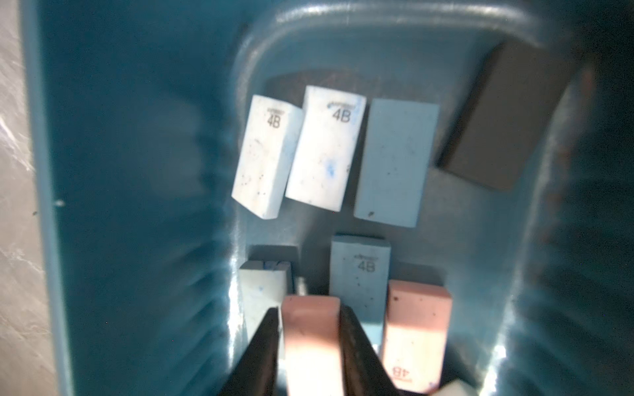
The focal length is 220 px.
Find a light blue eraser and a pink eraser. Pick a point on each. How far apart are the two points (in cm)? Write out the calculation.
Light blue eraser: pixel (401, 122), depth ≈ 8.3 cm
Pink eraser: pixel (419, 304), depth ≈ 9.4 cm
Offset across the image ≈ 6.9 cm
Depth offset = 9.4 − 8.3 = 1.1 cm
Straight-line distance = √(offset across the image² + depth offset²) = √(6.9² + 1.1²) = 7.0 cm
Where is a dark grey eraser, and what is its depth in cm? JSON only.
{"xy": [525, 76], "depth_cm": 7.5}
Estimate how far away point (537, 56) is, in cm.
7.4
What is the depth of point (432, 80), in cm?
8.7
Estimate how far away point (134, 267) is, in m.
0.072
